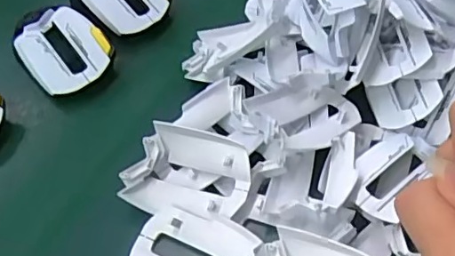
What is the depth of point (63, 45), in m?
0.439
